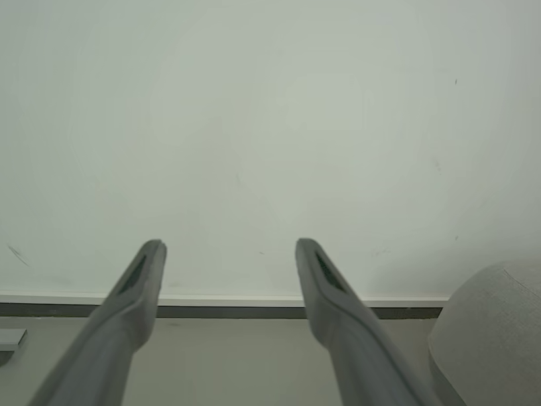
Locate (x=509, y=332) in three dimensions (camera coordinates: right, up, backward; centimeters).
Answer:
(36.5, -19.8, -52.3)

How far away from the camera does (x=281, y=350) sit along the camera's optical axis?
2.434 feet

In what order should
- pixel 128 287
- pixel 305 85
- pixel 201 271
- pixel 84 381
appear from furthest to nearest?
pixel 201 271
pixel 305 85
pixel 128 287
pixel 84 381

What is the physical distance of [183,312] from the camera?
2.515ft

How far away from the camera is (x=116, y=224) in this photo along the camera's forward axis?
2.109 feet

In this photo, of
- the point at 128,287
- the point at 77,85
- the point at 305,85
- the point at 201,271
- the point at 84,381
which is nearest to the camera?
the point at 84,381

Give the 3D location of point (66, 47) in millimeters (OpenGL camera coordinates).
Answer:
(-339, 263, -506)

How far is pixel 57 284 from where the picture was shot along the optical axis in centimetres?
66.4

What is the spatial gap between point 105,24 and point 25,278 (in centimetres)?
55.7

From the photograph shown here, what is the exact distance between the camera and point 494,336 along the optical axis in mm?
542

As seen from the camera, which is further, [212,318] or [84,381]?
[212,318]

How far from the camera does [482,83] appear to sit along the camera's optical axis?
2.282ft

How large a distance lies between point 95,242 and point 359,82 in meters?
0.62

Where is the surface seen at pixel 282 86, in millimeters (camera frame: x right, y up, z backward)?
(21, 212, -614)

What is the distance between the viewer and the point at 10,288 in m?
0.64

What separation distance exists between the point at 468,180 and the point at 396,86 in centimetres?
29.1

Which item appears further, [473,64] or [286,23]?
[473,64]

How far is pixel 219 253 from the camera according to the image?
72.3cm

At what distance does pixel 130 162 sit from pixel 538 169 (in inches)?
35.54

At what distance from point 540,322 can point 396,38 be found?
1.678 ft

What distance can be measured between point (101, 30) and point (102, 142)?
0.19 meters

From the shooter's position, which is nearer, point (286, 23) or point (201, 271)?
point (286, 23)

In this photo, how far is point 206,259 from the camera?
723mm
